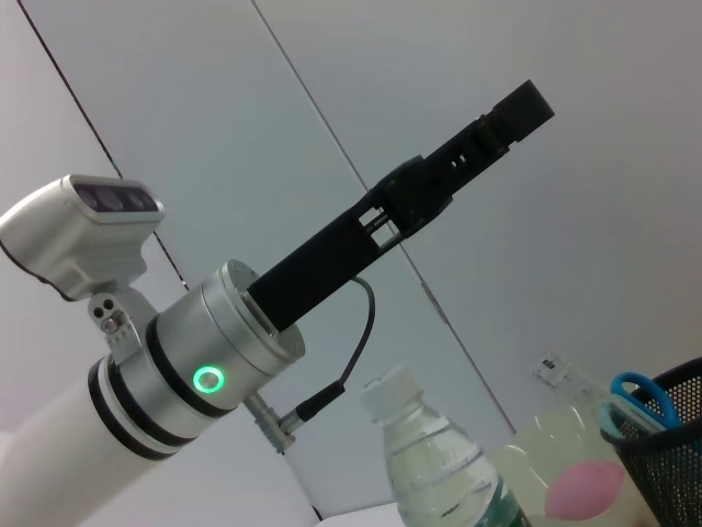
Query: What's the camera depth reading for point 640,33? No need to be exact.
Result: The camera's distance to point 640,33 comes out to 0.46 m.
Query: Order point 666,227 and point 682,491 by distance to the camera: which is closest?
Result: In the depth comparison of point 666,227 and point 682,491, the closer one is point 682,491.
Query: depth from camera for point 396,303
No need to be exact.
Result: The depth at point 396,303 is 0.70 m.
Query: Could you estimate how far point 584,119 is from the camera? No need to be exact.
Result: Seen from the camera, point 584,119 lies at a depth of 0.50 m.
